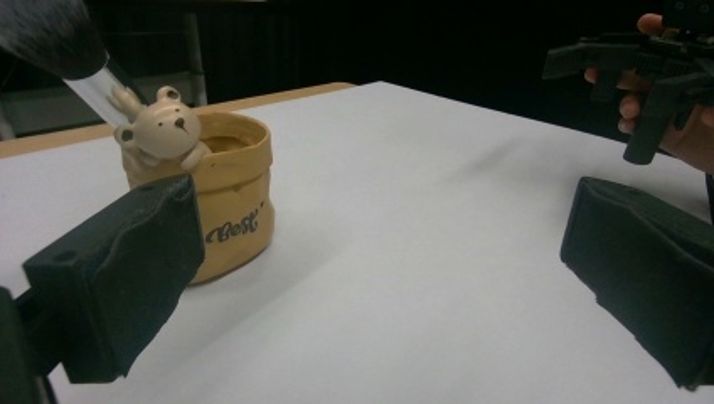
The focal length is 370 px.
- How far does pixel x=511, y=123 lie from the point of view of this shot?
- 556 mm
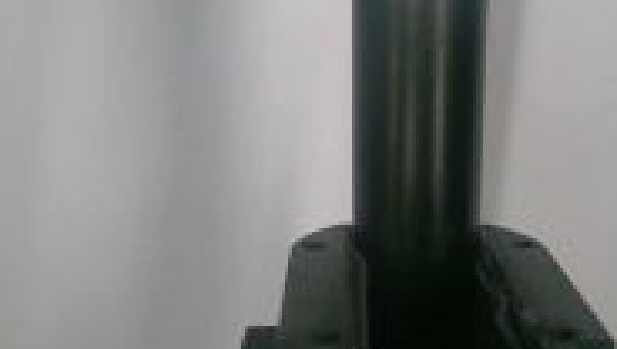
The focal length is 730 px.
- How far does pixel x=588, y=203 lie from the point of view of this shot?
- 164 mm
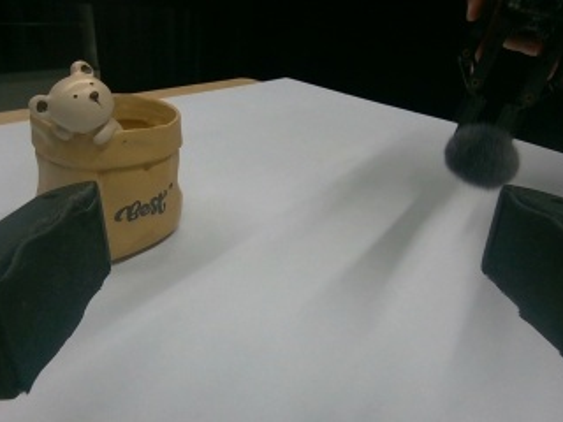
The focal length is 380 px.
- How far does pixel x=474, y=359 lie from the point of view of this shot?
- 193 mm
